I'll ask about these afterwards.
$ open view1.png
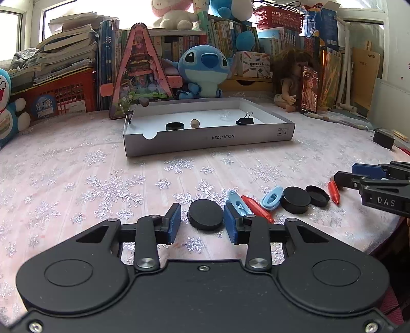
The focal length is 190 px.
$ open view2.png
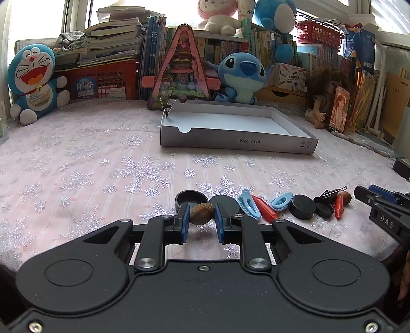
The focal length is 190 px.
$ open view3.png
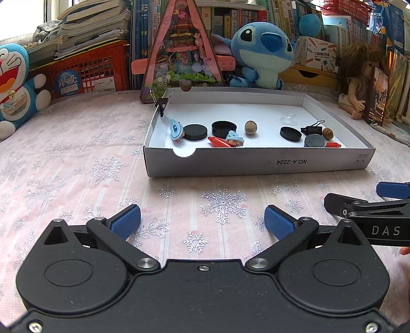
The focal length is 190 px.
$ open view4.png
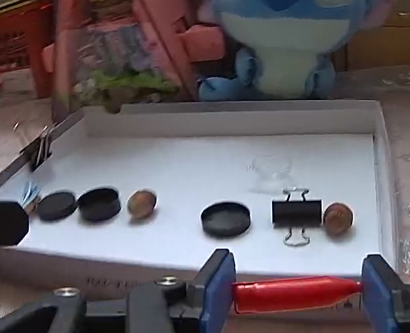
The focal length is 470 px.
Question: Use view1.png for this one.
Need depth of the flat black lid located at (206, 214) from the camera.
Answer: Around 16.5 cm.

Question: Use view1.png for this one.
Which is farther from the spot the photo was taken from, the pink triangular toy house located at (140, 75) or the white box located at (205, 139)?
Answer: The pink triangular toy house, it's more distant.

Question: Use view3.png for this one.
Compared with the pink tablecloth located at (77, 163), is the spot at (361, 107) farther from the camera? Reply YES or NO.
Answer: YES

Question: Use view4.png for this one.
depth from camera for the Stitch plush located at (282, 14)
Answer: I'd estimate 39.0 cm.

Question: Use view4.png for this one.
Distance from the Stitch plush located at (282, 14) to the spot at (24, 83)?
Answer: I'd say 40.1 cm.

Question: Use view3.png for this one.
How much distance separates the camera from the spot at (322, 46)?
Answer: 40.6 cm, roughly.

